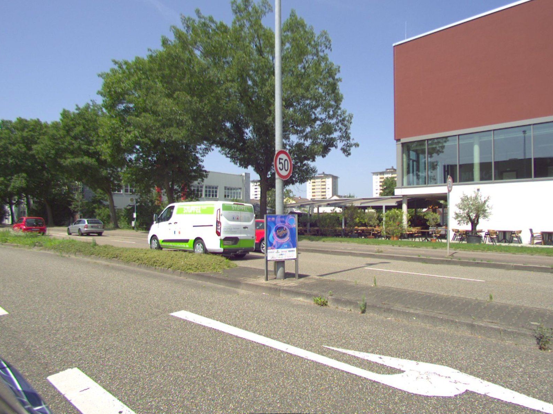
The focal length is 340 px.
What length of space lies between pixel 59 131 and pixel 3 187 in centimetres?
2189

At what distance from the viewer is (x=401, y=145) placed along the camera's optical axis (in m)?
25.2

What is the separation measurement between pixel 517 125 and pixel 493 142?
4.97 feet

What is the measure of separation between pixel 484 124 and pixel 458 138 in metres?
1.70

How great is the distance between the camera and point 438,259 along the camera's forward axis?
40.7ft

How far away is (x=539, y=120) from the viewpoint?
19512 millimetres

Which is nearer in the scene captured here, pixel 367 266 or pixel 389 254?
pixel 367 266

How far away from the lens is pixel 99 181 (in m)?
38.5

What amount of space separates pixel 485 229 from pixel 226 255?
59.8 ft

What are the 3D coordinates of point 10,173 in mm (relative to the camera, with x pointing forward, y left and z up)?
(49578, 37396, 4611)

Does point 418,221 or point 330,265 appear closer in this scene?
point 330,265

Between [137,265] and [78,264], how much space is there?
2593mm

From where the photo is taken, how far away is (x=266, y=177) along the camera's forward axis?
24.9m

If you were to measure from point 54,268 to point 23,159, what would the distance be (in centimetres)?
5036

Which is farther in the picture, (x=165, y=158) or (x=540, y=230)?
(x=165, y=158)

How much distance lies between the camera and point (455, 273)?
973cm

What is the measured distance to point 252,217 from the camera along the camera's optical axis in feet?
34.8

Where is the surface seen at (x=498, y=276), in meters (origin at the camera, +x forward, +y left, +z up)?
(8.92, -5.85, -1.79)

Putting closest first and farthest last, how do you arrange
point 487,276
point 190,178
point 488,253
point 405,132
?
point 487,276 < point 488,253 < point 405,132 < point 190,178

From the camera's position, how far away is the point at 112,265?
1009cm

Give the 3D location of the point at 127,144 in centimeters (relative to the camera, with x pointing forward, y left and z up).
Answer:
(2616, 1116, 457)

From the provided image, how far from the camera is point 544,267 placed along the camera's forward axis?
1032cm

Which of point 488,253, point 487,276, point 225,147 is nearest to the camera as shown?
point 487,276
